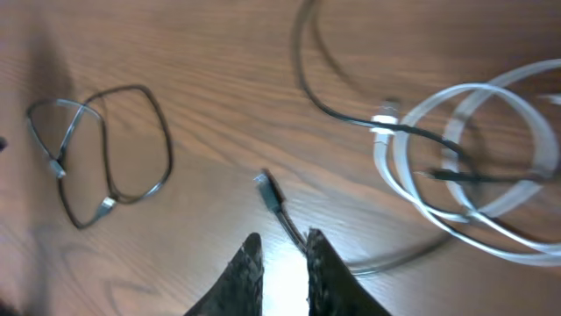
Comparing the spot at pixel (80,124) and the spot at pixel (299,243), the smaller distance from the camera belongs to the spot at pixel (299,243).
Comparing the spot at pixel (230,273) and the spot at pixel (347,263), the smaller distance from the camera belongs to the spot at pixel (230,273).
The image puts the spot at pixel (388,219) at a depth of 23 cm.
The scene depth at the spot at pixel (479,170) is 21 cm.
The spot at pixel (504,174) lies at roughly 20 cm from the camera.
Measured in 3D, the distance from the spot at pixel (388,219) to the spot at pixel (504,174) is 9 cm.
